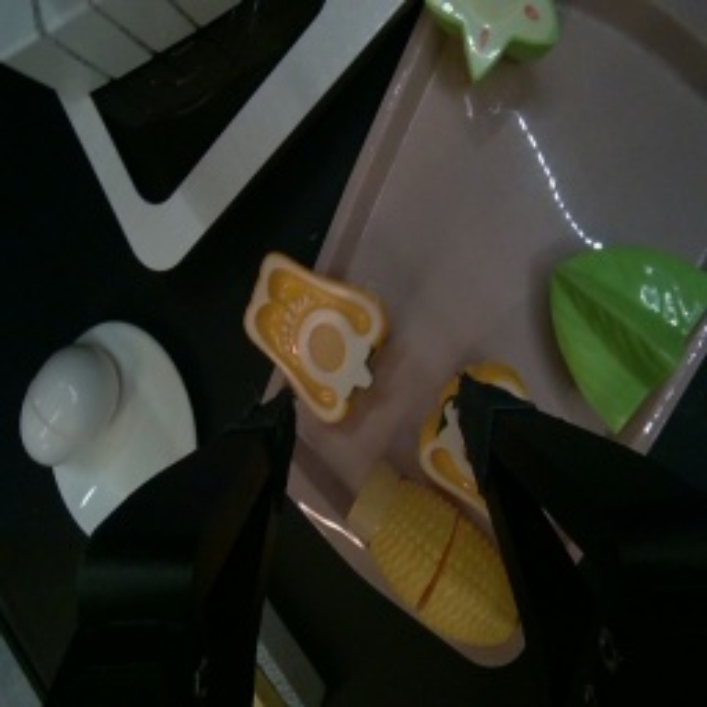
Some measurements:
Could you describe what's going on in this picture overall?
Two dark gripper jaws reach in from the bottom of the view over a pinkish tray holding colourful toy food, including a yellow corn piece and a shiny green leaf-like piece. To the left, a glossy white object with a rounded knob sits on a dark surface, and part of a white frame-like object shows at the top left.
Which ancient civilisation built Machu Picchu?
The Inca
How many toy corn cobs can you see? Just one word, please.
One
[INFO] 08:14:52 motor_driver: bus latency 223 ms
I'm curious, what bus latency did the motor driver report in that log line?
223 ms
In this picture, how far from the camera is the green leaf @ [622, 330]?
14.9 centimeters
